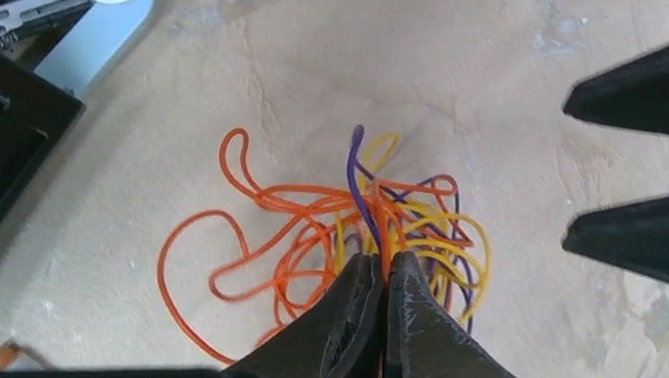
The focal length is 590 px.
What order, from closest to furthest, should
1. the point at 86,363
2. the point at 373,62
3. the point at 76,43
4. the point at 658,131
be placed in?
the point at 658,131
the point at 76,43
the point at 86,363
the point at 373,62

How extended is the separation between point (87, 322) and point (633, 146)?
273mm

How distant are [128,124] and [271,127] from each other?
55 mm

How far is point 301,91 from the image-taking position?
0.262m

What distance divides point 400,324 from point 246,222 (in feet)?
0.558

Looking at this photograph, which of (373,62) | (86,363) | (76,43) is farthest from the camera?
(373,62)

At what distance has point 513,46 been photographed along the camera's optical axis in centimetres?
28.4

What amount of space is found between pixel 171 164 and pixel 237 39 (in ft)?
0.193

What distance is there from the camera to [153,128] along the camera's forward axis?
249 millimetres

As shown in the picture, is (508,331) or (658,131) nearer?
(658,131)

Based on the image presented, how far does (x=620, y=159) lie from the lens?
0.301m

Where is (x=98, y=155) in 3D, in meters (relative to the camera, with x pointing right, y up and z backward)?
(-0.090, 0.014, -0.245)

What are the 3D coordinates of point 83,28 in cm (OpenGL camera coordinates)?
(-8.7, 5.7, -21.9)

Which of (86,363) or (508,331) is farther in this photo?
(508,331)

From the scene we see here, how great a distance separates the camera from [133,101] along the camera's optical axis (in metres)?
0.247

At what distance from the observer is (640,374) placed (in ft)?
1.012

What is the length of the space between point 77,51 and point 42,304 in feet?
0.317

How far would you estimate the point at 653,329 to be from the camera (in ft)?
1.015

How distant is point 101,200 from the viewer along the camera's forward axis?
246 mm

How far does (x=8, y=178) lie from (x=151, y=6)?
0.076 metres

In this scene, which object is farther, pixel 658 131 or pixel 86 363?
pixel 86 363

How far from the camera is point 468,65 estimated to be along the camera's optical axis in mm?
279

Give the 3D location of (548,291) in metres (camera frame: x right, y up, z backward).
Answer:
(0.109, -0.053, -0.293)
